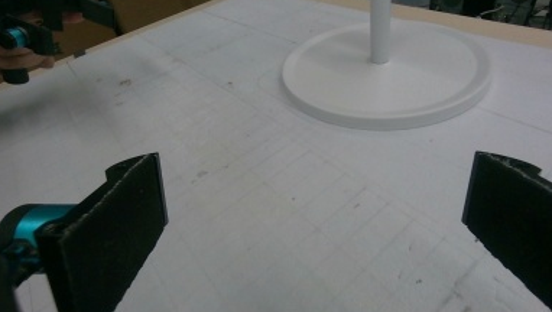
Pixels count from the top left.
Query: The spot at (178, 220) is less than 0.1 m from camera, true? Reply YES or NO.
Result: NO.
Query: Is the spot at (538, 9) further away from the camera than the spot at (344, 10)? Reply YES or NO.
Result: YES.
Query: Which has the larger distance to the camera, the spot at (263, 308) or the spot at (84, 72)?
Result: spot at (84, 72)
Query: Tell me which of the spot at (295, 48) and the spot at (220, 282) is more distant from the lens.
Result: spot at (295, 48)
